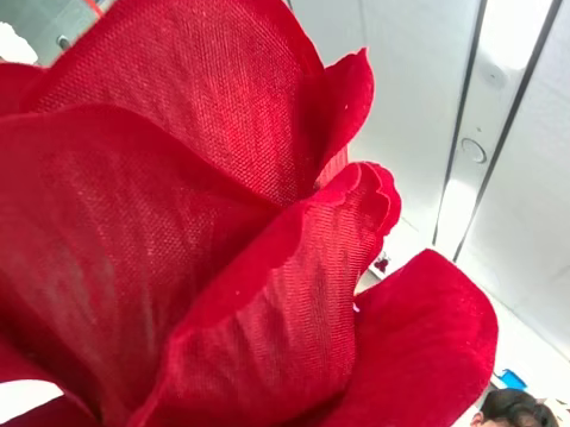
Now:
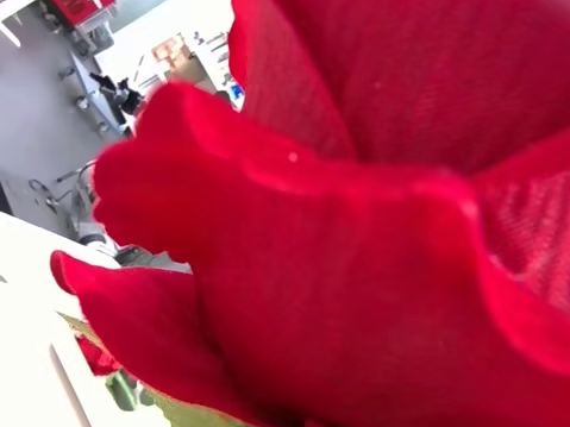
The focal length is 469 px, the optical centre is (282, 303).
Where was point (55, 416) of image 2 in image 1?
out of view
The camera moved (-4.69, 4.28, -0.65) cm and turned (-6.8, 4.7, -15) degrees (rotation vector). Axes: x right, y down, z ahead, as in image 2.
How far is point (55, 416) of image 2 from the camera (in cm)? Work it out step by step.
Match in image 1: out of view, so can't triangulate
Depth by eye ≈ 52.5 cm
